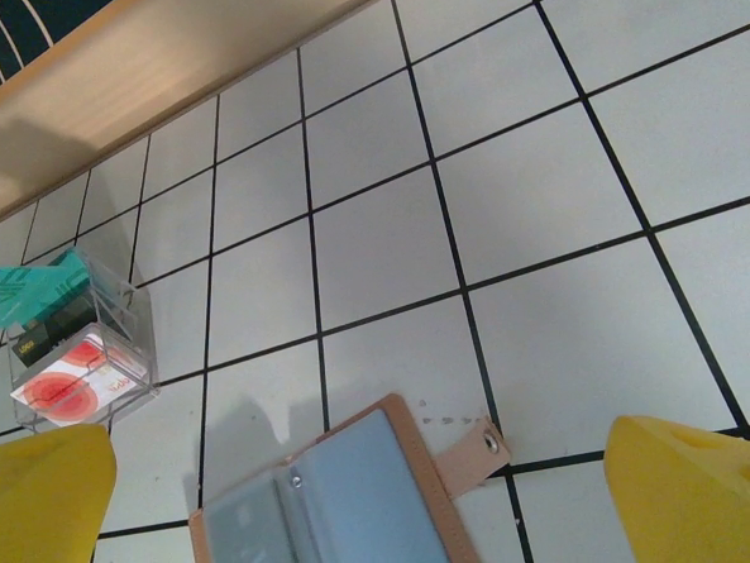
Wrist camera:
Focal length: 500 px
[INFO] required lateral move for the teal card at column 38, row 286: left
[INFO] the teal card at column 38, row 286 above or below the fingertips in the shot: above
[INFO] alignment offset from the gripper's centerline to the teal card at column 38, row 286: left by 9.2in and down by 4.3in
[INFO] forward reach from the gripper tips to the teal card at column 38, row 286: 10.2in
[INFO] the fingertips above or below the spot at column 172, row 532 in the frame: above
